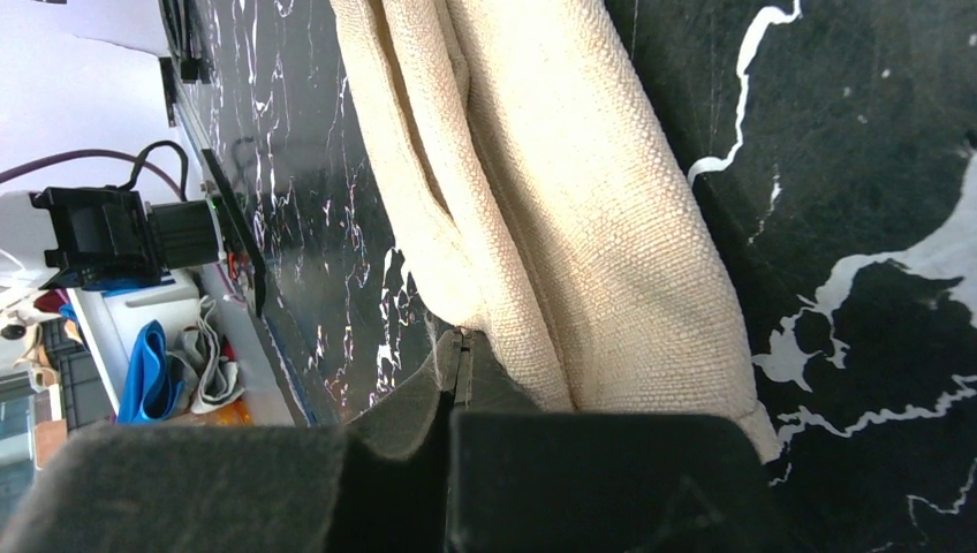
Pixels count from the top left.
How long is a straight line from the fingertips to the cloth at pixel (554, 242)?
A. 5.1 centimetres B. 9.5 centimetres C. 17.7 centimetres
A

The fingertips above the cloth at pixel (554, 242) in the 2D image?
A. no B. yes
A

